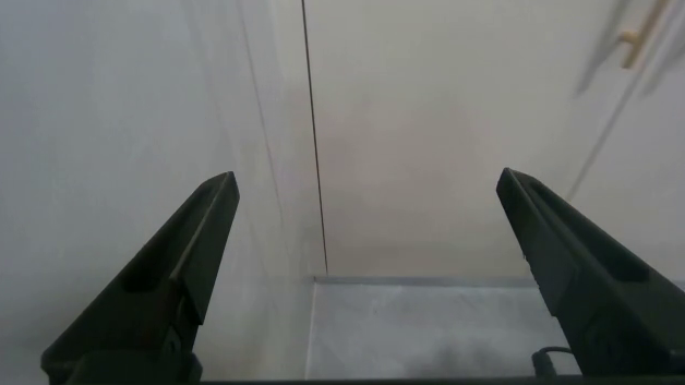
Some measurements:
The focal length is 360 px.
Estimate how far the spot at column 499, row 302 lies from the spot at column 363, row 56 in the physical scene. Give it in inches.
They're about 24.2 in apart.
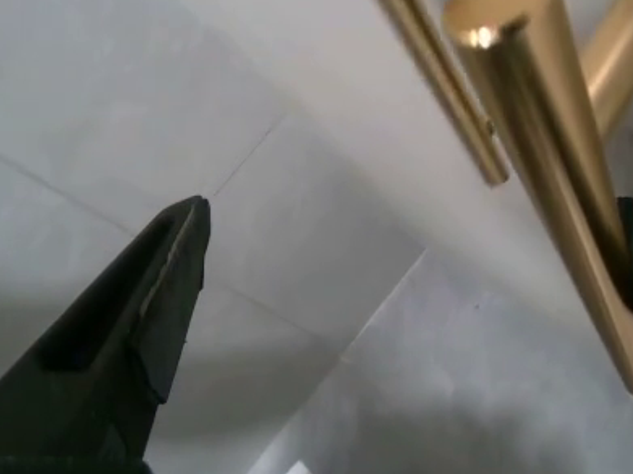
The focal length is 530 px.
Estimate how far the spot at column 407, row 473 lies from the spot at column 99, row 88 in the physical scene. Give it in inches.
They're about 25.0 in apart.
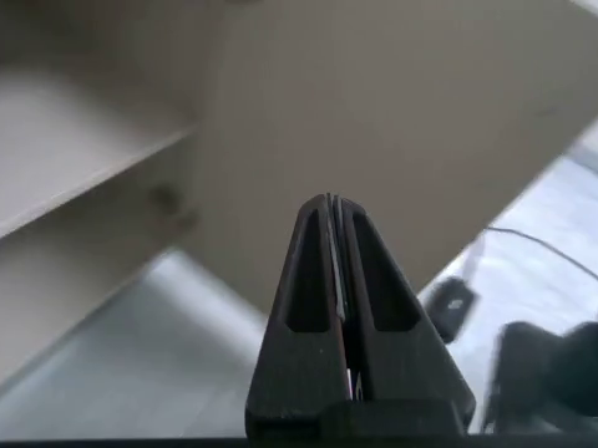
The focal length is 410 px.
Estimate how far the spot at column 223, row 244 lies from the spot at column 374, row 141 in the physical scene. Give it in inches.
They're about 13.7 in apart.
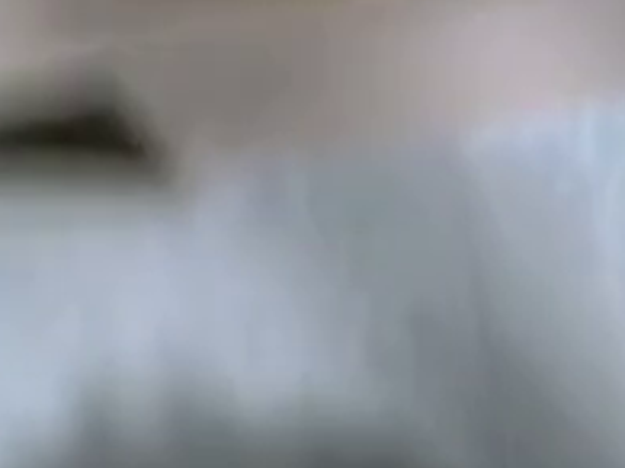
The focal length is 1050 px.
Estimate how far the spot at column 408, row 190 lies from the spot at column 511, row 373 in the physical scene. Give it in inches.
They're about 5.0 in apart.
